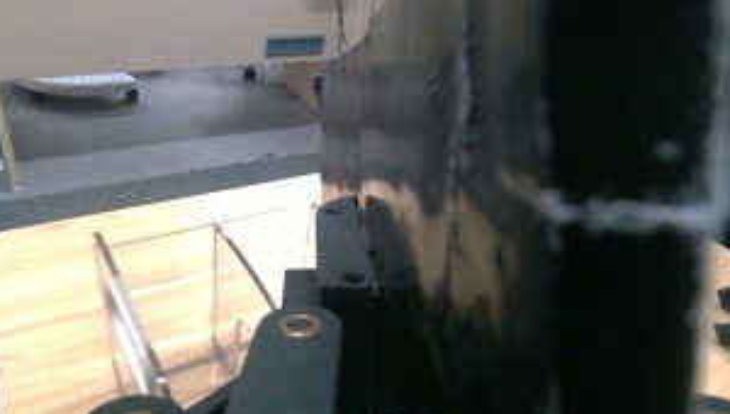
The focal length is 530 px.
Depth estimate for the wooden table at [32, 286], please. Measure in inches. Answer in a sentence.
The camera is 17.0 inches from the wooden table at [32, 286].
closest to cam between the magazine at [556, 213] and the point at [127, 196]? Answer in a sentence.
The nearer one is the magazine at [556, 213].
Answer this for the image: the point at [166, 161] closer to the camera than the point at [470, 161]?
No
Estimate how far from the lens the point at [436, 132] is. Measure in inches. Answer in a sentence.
It's about 2.7 inches away.
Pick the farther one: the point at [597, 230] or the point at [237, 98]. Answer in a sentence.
It would be the point at [237, 98].
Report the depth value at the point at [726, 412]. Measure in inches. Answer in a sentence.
I'd estimate 2.5 inches.
